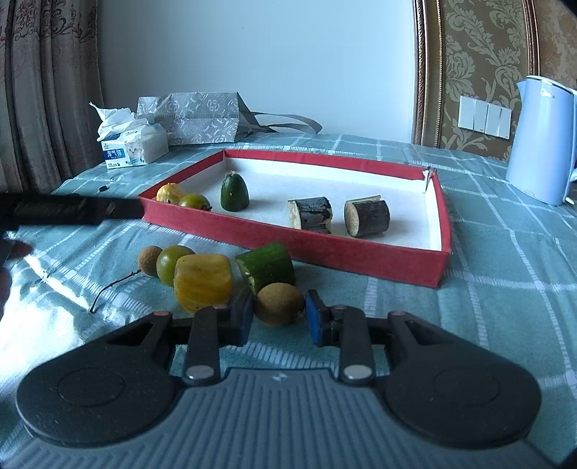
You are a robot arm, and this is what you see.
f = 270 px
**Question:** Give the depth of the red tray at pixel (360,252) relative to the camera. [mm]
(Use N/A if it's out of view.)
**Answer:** 190

